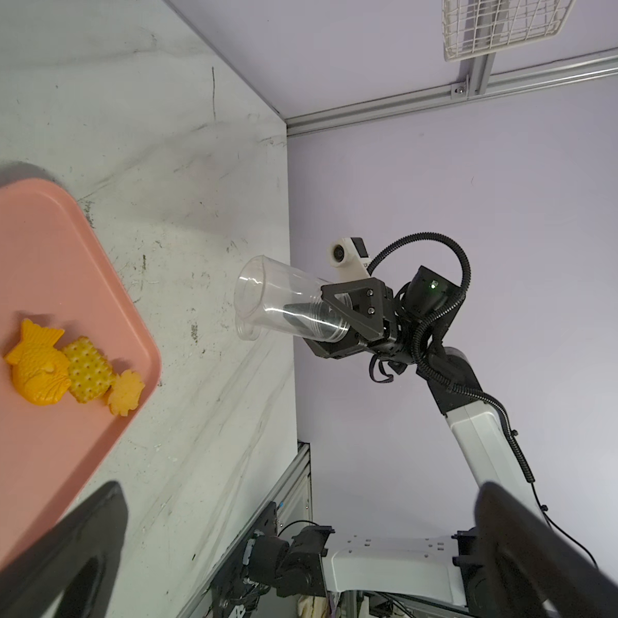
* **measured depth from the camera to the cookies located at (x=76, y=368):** 29.3 cm
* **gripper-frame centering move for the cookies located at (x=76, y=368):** 19.3 cm left, 8.9 cm down
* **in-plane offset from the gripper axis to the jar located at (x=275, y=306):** 2.9 cm left, 6.1 cm down
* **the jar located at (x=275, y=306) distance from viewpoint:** 32.9 cm
